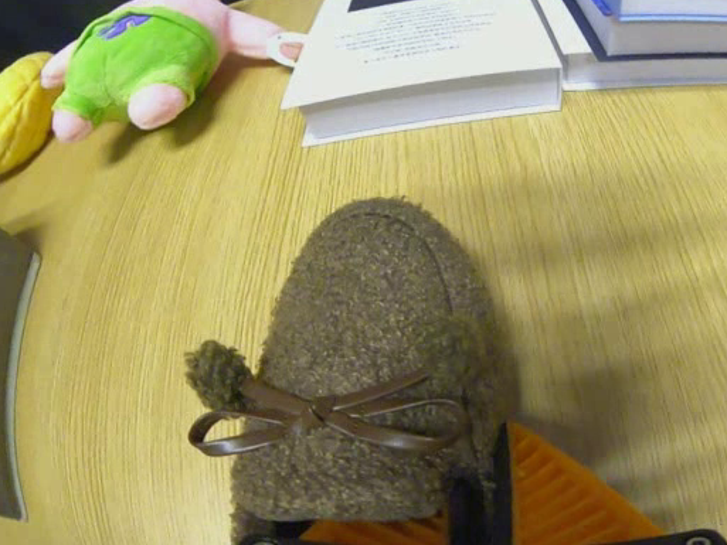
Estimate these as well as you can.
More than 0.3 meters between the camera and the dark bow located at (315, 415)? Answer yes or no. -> no
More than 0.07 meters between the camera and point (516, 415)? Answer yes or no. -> yes
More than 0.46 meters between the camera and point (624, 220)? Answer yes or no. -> no
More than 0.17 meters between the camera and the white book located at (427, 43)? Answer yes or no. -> yes
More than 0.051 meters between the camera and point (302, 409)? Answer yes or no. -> yes
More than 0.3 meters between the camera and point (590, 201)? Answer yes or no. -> no
